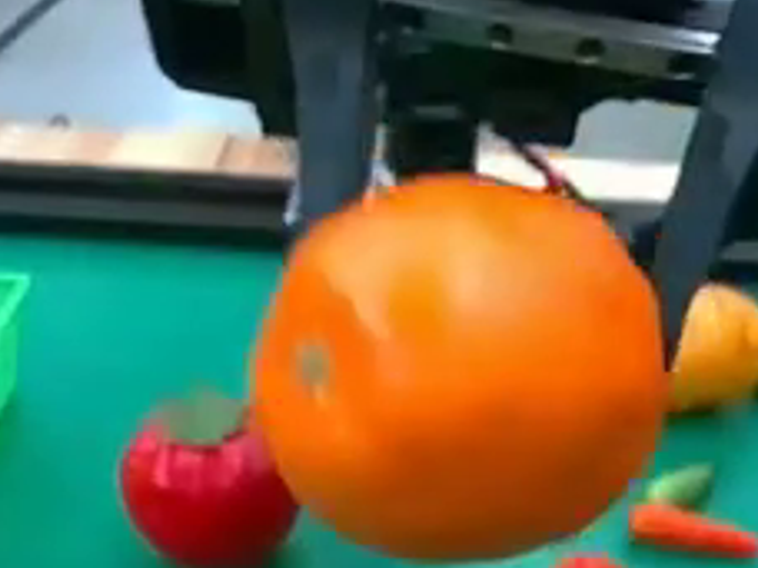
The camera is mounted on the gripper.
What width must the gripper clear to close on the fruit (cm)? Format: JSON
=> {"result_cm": 7.1}
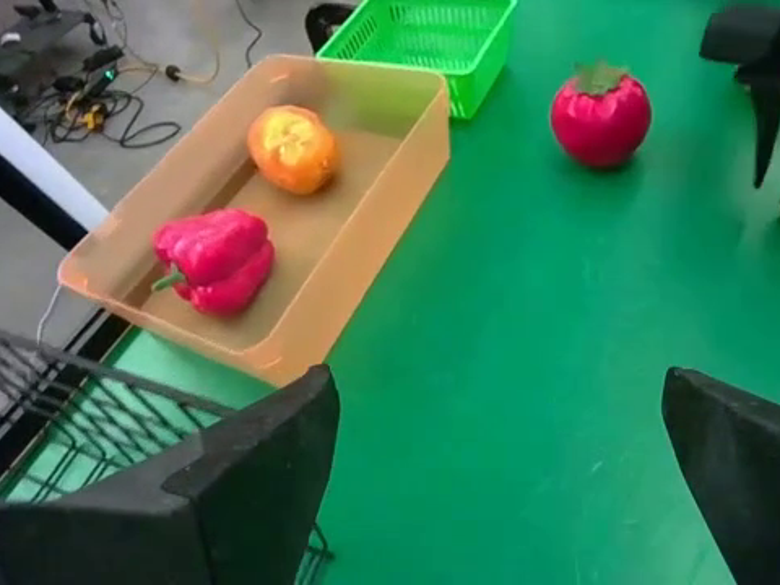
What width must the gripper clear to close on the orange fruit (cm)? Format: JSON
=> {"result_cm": 6.4}
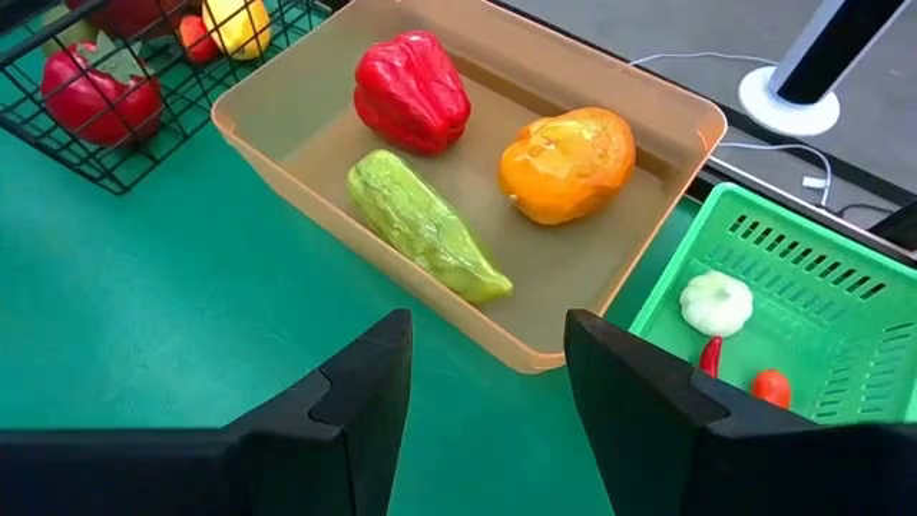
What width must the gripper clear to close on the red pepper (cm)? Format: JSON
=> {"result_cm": 7.2}
